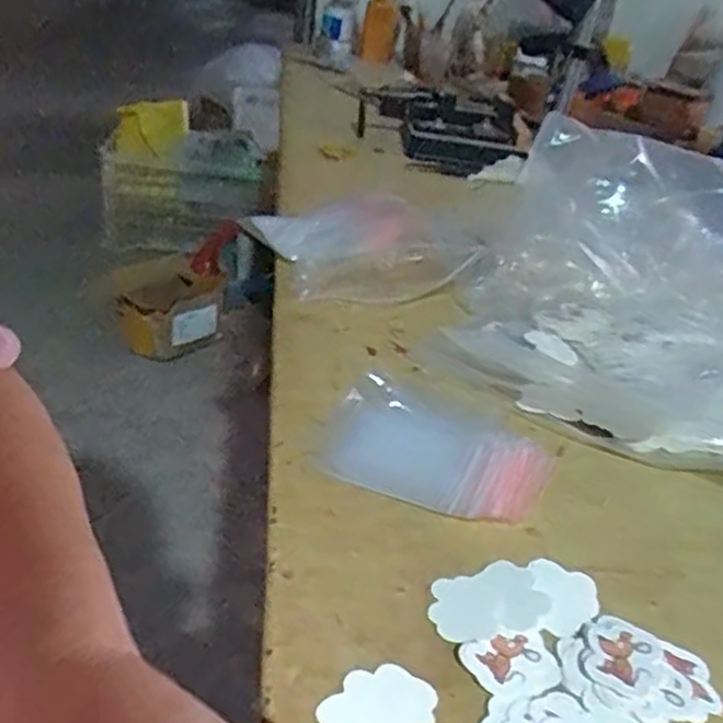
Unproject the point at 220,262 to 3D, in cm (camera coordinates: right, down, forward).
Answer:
(-37.2, -26.2, 195.2)

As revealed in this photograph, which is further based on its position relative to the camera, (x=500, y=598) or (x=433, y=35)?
(x=433, y=35)

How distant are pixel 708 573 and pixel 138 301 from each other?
1629mm

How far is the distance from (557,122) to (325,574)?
0.368m

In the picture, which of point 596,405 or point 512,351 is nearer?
point 596,405

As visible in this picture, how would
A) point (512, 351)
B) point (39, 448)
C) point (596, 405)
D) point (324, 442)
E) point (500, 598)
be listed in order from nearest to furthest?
point (39, 448)
point (500, 598)
point (324, 442)
point (596, 405)
point (512, 351)

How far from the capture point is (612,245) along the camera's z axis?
0.609m

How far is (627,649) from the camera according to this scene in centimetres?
33.7

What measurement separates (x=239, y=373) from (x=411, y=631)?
1.446 metres

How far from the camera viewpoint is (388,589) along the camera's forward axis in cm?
36.0

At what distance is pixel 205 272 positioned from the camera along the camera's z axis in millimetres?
1999

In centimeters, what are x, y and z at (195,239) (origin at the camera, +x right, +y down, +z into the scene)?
(-45.9, -33.8, 204.3)

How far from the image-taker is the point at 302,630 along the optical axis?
1.087 feet

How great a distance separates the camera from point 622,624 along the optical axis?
35.2 centimetres

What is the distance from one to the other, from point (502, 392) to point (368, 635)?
23.4cm

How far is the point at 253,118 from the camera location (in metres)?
2.252

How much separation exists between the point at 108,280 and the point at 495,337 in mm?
1654

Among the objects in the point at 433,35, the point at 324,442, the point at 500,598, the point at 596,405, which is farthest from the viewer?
the point at 433,35

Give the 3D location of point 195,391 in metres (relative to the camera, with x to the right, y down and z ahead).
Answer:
(-0.397, 0.072, 1.766)

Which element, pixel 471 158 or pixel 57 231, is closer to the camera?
pixel 471 158

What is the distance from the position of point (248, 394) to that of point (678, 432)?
1353 millimetres

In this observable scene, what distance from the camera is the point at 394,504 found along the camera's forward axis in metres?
0.411

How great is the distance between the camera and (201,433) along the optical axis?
1.706m
